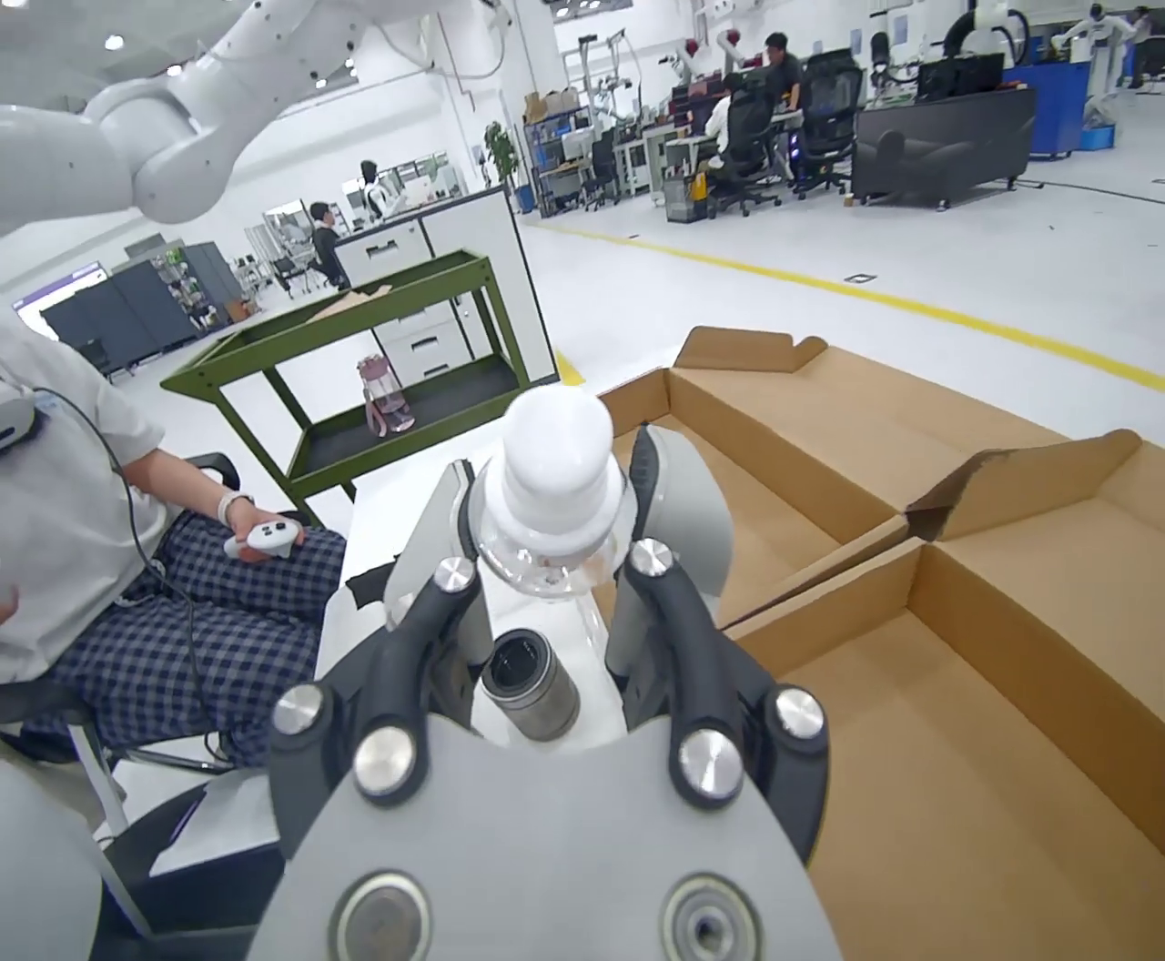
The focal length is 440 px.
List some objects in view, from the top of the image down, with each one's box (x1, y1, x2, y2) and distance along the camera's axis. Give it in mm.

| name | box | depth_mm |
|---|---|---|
| black office chair | [794, 50, 865, 200] | 3488 |
| black office chair | [707, 87, 781, 219] | 3859 |
| cardboard box | [524, 92, 548, 123] | 5341 |
| green potted plant | [484, 121, 519, 195] | 5718 |
| black office chair | [583, 129, 619, 209] | 5598 |
| white drawer cabinet | [337, 220, 431, 287] | 1824 |
| green utility cart | [162, 250, 535, 522] | 1174 |
| black office chair | [272, 257, 311, 298] | 5745 |
| white drawer cabinet | [373, 303, 453, 344] | 1951 |
| white drawer cabinet | [384, 321, 471, 387] | 2016 |
| cardboard box | [603, 328, 1061, 626] | 348 |

